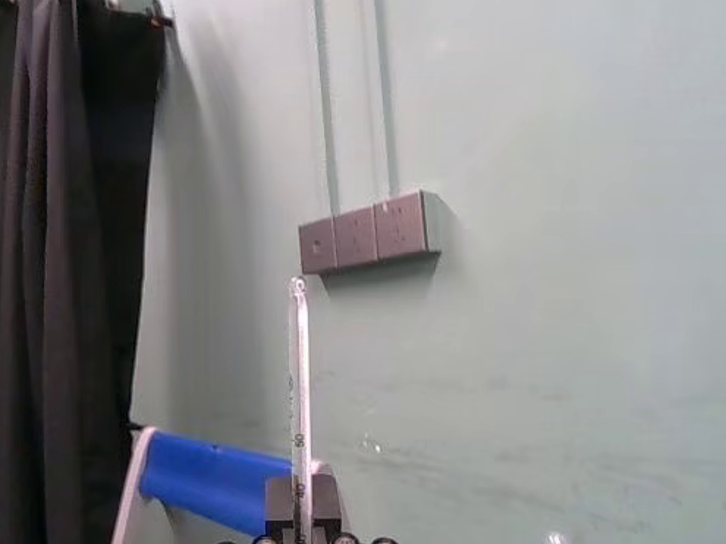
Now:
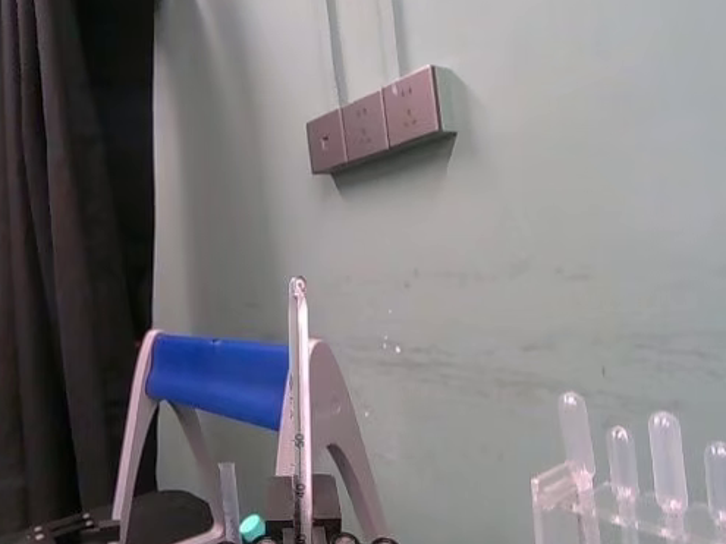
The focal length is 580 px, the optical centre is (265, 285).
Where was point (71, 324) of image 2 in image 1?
[55, 405]
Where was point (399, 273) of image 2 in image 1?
[382, 375]
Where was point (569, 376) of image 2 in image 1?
[542, 489]
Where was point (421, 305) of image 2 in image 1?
[402, 408]
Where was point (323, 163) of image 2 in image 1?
[313, 265]
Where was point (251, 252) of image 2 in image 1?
[236, 340]
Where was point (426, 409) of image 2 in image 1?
[403, 511]
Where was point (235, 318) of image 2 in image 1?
[215, 403]
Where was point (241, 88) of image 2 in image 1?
[235, 184]
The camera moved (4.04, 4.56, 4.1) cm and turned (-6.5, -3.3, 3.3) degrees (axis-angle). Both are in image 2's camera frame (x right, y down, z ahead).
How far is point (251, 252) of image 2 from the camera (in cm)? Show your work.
Match in image 1: (236, 340)
Lens distortion: small
With the camera's turn undone = (236, 340) rotated by (6.5, 3.3, -3.3) degrees = (271, 275)
Disparity in y = 275 - 252 = 23 px
Pixels from centre = 275 - 285 = -10 px
Depth = (focal length * move down - pixels from centre * move ahead) / disparity = (580 * 4.56 - (-10) * 4.1) / 23 = (2644.8 - (-41)) / 23 = 2685.8 / 23 = 116.8 cm
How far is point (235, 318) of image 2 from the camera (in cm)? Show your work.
Match in image 1: (215, 403)
Lens distortion: small
With the camera's turn undone = (215, 403) rotated by (6.5, 3.3, -3.3) degrees = (254, 337)
Disparity in x = 254 - 235 = 19 px
Pixels from centre = 254 - 265 = -11 px
Depth = (focal length * move right - pixels from centre * move ahead) / disparity = (580 * 4.04 - (-11) * 4.1) / 19 = (2343.2 - (-45.1)) / 19 = 2388.3 / 19 = 125.7 cm
